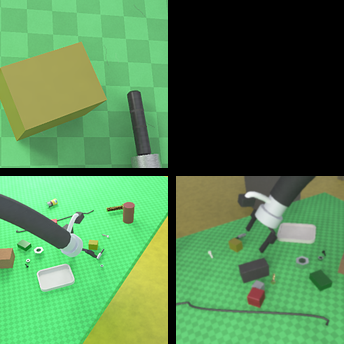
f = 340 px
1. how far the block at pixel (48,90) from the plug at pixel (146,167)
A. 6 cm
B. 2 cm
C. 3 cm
A
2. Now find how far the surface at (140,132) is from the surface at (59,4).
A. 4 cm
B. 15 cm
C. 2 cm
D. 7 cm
D
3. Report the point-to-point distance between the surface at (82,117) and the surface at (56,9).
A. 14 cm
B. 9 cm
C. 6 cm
C
